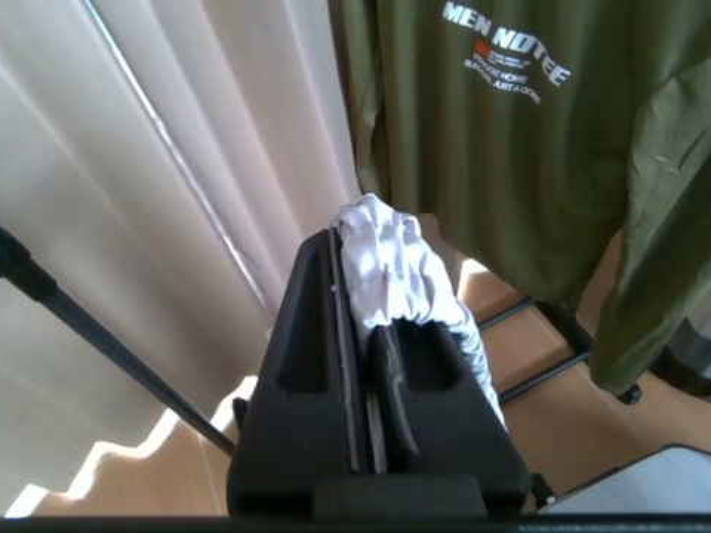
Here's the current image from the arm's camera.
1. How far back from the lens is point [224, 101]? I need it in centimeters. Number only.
62
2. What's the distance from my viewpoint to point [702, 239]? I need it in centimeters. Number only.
51
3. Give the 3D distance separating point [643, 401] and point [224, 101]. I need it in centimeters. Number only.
103
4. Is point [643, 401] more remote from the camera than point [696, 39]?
yes
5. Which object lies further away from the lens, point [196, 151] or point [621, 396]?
point [621, 396]
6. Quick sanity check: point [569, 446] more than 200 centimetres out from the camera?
no
